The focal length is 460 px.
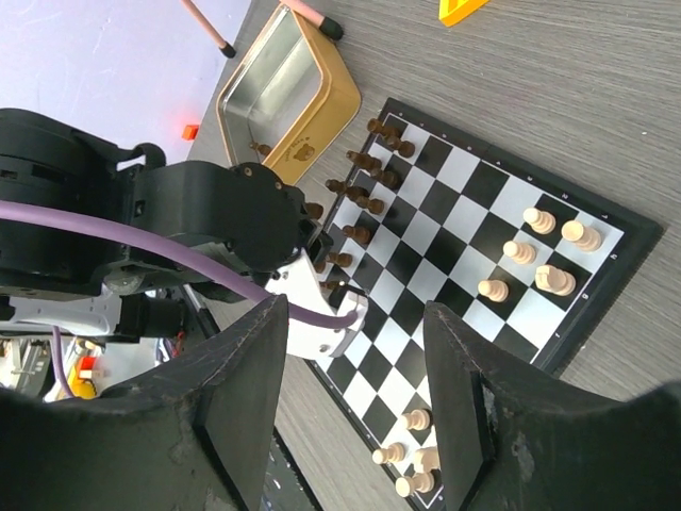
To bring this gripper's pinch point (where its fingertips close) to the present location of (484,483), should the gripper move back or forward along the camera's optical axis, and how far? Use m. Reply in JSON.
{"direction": "back", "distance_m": 0.078}

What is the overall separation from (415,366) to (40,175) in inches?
11.71

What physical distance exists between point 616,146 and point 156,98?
0.776m

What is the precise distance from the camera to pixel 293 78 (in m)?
0.637

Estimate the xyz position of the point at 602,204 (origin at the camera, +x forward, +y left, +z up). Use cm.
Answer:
(30.1, -17.8, 3.4)

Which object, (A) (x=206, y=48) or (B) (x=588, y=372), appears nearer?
(B) (x=588, y=372)

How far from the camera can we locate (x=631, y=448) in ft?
0.125

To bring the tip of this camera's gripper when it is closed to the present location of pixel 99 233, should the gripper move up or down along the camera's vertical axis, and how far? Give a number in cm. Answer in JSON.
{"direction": "up", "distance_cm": 2.7}

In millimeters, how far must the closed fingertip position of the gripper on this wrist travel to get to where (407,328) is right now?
264

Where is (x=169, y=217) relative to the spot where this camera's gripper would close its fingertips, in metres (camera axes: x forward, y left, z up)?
(0.062, 0.081, 0.034)

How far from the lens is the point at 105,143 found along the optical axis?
9.81 inches

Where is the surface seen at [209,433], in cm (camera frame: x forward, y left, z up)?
(7.4, 2.1, -2.8)

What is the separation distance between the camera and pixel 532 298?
32.6cm

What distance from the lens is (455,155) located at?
0.396 metres

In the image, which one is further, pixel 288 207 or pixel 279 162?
pixel 279 162

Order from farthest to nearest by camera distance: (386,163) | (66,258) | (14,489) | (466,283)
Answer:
1. (386,163)
2. (466,283)
3. (66,258)
4. (14,489)

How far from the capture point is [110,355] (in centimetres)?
95.9

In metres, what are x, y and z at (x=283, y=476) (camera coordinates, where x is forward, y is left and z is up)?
(0.515, 0.063, -0.247)

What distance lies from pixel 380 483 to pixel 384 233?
231 millimetres

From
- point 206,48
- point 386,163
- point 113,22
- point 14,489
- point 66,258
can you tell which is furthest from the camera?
point 206,48

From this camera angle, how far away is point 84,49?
2.470ft

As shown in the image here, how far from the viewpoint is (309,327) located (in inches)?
12.44

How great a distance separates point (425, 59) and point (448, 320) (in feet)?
1.354

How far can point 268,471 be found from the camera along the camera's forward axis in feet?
1.760

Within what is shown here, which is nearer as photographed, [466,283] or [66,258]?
[66,258]

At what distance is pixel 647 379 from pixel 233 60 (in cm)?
74.7

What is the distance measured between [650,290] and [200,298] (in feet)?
2.019
